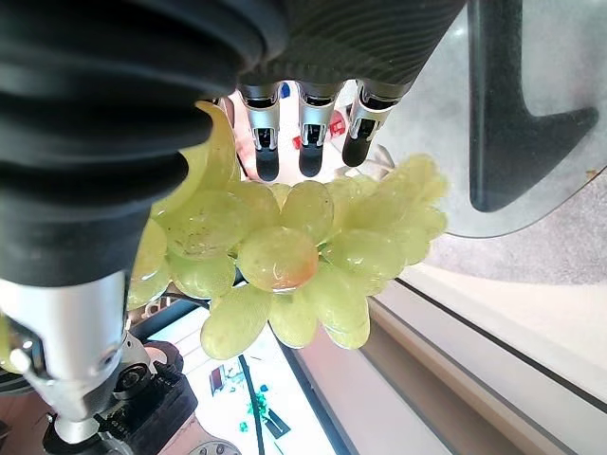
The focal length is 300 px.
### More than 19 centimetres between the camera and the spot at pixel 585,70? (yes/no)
Yes

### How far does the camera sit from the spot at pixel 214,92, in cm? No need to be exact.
~6 centimetres

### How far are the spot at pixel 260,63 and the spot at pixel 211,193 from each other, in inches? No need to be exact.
~2 inches

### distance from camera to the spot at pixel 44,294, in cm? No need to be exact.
~6 centimetres

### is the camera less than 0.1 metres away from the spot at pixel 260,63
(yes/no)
Yes

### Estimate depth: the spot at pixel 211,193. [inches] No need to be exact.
~4 inches

